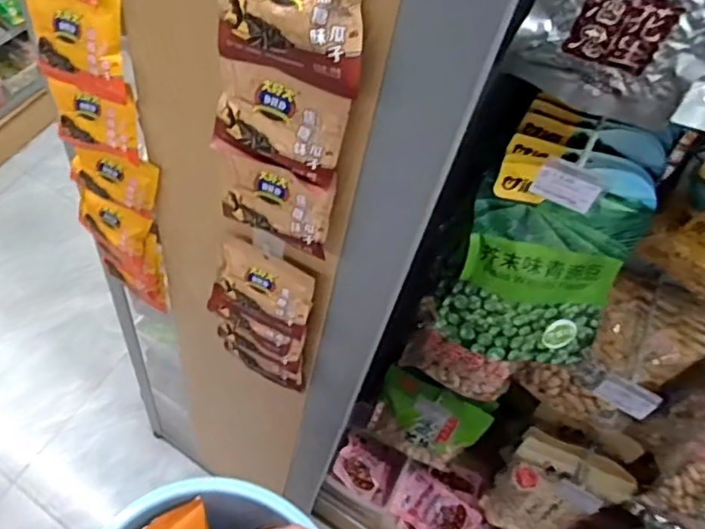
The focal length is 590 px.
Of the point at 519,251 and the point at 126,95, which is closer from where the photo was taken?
the point at 126,95

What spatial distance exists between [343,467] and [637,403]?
2.229ft

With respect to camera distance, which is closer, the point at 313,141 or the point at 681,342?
the point at 313,141

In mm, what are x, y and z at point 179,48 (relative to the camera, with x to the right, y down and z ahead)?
(-147, -183, 473)

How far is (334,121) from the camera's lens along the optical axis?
44.2cm

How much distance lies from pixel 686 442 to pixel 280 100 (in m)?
0.829

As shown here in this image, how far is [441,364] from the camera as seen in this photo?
3.243 feet

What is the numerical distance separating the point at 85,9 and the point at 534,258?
533mm

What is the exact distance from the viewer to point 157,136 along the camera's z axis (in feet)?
1.924

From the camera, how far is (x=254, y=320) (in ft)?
2.243

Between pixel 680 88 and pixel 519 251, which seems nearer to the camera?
pixel 680 88

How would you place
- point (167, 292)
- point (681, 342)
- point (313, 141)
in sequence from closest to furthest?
point (313, 141) → point (167, 292) → point (681, 342)

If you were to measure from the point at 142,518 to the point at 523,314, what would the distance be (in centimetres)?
48.8

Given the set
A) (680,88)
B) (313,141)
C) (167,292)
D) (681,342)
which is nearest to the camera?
(313,141)

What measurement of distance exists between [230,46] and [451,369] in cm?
69.2

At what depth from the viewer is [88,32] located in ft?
1.613

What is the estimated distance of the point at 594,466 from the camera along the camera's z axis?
44.78 inches

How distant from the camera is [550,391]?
1.051m

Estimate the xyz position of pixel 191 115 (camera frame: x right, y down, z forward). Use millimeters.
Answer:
(-151, -139, 523)

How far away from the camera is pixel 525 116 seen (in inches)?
29.54

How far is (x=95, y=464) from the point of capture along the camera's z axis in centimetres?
150.0

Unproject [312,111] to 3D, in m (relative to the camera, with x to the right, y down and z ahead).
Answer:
(-0.034, -0.116, 0.443)

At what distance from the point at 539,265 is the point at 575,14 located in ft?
0.853
